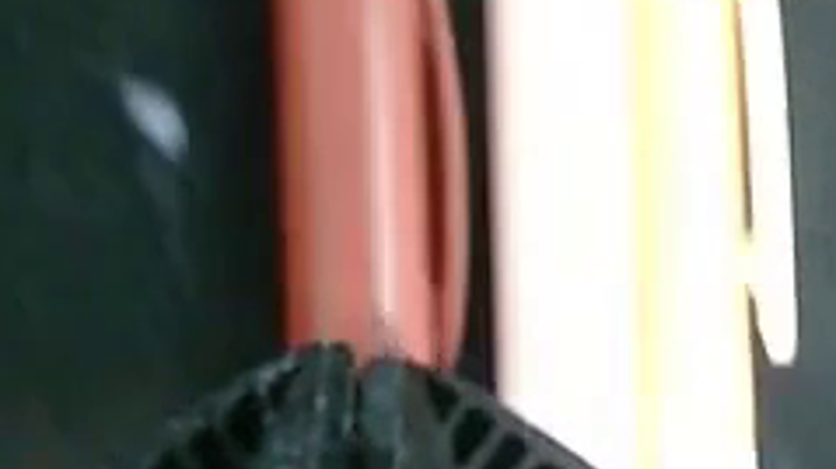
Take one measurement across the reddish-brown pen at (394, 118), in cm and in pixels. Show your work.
True span ≈ 1.7 cm
Edge pixels: (273, 122), (465, 116)
Span in pixels = √((465 − 273)² + (122 − 116)²) = 192 px
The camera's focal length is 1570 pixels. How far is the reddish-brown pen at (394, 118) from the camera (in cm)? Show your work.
Depth = focal length × true span ÷ span in pixels = 1570 × 1.7 ÷ 192 = 13.9 cm
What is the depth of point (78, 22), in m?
0.138
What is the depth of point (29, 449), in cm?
13.6
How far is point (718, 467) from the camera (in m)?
0.148
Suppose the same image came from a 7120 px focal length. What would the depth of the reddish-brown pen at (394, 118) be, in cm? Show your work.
Depth = focal length × true span ÷ span in pixels = 7120 × 1.7 ÷ 192 = 63.0 cm
